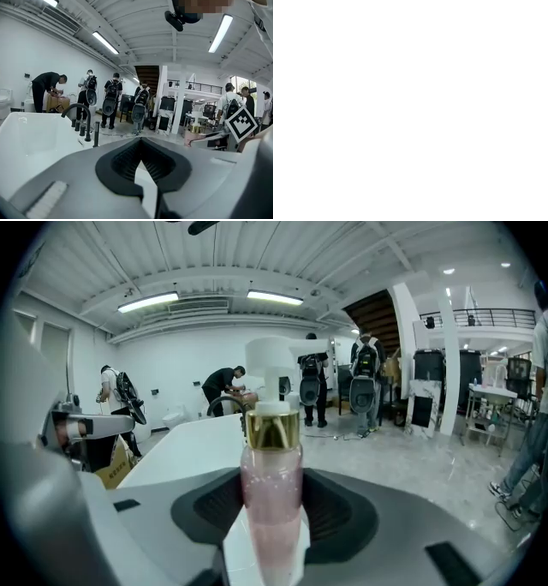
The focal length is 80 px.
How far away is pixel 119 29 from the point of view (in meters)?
1.663

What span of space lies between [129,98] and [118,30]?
9.286ft

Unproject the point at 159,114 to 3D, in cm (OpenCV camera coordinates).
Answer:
(75.6, 18.1, 254.8)

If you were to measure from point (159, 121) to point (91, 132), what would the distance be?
6.602 ft

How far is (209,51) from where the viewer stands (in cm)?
128.6

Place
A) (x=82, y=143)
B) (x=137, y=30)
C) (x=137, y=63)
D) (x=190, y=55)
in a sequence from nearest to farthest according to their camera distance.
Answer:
(x=82, y=143) < (x=137, y=30) < (x=190, y=55) < (x=137, y=63)

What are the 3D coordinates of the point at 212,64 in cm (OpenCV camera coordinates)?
(307.2, -178.0, 206.1)

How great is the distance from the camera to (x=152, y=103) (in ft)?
11.333

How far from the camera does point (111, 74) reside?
13.705ft

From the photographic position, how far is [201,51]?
176.8 cm

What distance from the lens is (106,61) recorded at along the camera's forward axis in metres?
3.263

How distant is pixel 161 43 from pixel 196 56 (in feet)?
4.901

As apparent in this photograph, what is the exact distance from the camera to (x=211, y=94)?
6129 millimetres

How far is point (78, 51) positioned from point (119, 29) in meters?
1.918

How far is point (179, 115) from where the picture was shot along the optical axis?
8.822 feet

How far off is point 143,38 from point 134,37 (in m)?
0.295

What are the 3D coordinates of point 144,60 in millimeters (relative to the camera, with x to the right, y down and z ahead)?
(335, -2247, 3186)

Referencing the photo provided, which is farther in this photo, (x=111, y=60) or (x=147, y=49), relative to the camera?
(x=111, y=60)

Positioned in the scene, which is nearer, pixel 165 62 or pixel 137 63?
pixel 165 62

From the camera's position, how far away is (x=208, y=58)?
191.5 centimetres

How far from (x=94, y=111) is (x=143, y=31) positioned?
346.3 centimetres

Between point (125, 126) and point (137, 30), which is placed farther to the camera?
point (125, 126)

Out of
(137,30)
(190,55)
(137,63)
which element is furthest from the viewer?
(137,63)
